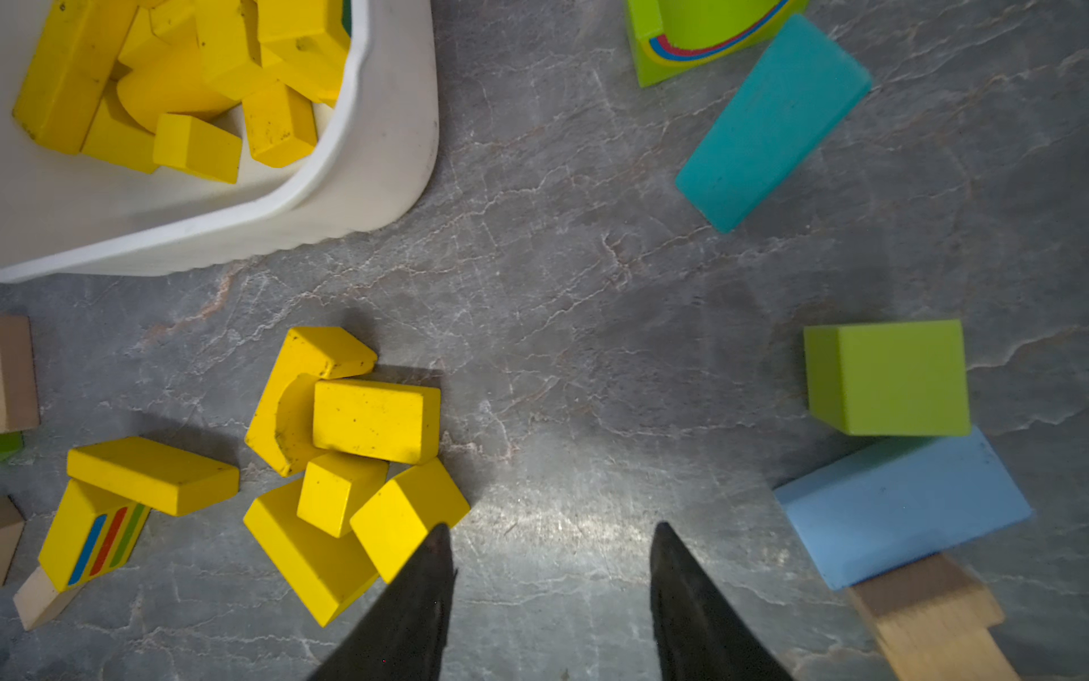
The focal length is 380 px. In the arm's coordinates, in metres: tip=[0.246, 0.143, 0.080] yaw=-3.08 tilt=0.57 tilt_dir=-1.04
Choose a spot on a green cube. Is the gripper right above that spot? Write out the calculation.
Green cube: pixel (891, 378)
Spot straight below the gripper: (593, 466)
Gap right in the image: about 0.091 m
Gap up in the image: about 0.038 m
Image right, in the arm's axes = (cos(yaw), sin(yaw)) = (cos(-3.08), sin(-3.08)) = (-0.998, -0.062)
Image up, in the arm's axes = (-sin(yaw), cos(yaw)) = (0.062, -0.998)
Move = gap right * image right + gap up * image up = 0.091 * (-0.998, -0.062) + 0.038 * (0.062, -0.998) = (-0.088, -0.044) m
New position = tip + move = (0.246, 0.143) + (-0.088, -0.044) = (0.158, 0.099) m
Length of the move = sqrt((-0.088)^2 + (-0.044)^2) = 0.098 m
Lined up (within 0.02 m)? 0.098 >= 0.02, so no
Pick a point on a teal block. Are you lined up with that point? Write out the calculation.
Teal block: pixel (772, 123)
Spot straight below the gripper: (593, 466)
Gap right in the image: about 0.061 m
Gap up in the image: about 0.112 m
Image right, in the arm's axes = (cos(yaw), sin(yaw)) = (cos(-3.08), sin(-3.08)) = (-0.998, -0.062)
Image up, in the arm's axes = (-sin(yaw), cos(yaw)) = (0.062, -0.998)
Move = gap right * image right + gap up * image up = 0.061 * (-0.998, -0.062) + 0.112 * (0.062, -0.998) = (-0.054, -0.116) m
New position = tip + move = (0.246, 0.143) + (-0.054, -0.116) = (0.192, 0.027) m
Length of the move = sqrt((-0.054)^2 + (-0.116)^2) = 0.128 m
Lined up (within 0.02 m)? 0.128 >= 0.02, so no
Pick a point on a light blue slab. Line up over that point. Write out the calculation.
Light blue slab: pixel (901, 507)
Spot straight below the gripper: (593, 466)
Gap right in the image: about 0.100 m
Gap up in the image: about 0.000 m
Image right, in the arm's axes = (cos(yaw), sin(yaw)) = (cos(-3.08), sin(-3.08)) = (-0.998, -0.062)
Image up, in the arm's axes = (-sin(yaw), cos(yaw)) = (0.062, -0.998)
Move = gap right * image right + gap up * image up = 0.100 * (-0.998, -0.062) + 0.000 * (0.062, -0.998) = (-0.100, -0.006) m
New position = tip + move = (0.246, 0.143) + (-0.100, -0.006) = (0.146, 0.137) m
Length of the move = sqrt((-0.100)^2 + (-0.006)^2) = 0.100 m
Lined up before moving (within 0.02 m)? 0.100 >= 0.02, so no
